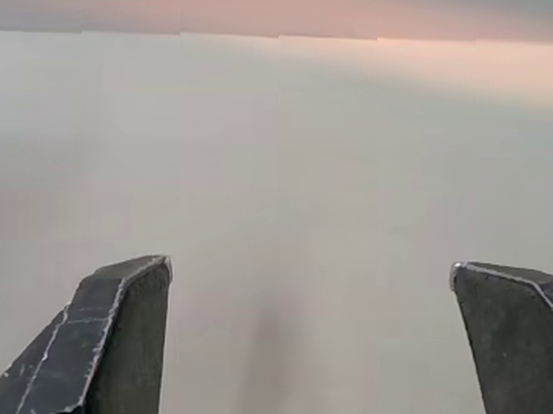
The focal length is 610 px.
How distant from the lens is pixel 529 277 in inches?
3.22

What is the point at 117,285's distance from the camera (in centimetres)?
7.7

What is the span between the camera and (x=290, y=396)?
0.391ft

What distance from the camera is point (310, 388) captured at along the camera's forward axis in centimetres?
12.0

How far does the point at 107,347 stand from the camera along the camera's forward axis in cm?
6.7
